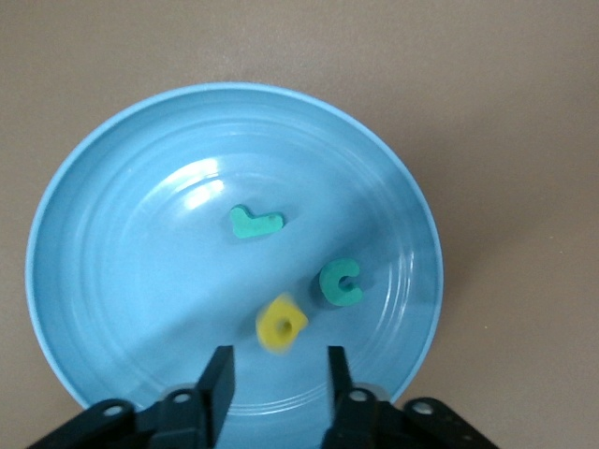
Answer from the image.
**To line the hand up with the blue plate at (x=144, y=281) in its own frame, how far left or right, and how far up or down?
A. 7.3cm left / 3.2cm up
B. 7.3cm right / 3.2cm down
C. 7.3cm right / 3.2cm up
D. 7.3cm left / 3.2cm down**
A. 7.3cm left / 3.2cm up

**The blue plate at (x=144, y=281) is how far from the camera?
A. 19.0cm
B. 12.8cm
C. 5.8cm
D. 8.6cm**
A. 19.0cm

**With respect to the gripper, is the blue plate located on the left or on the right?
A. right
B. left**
B. left

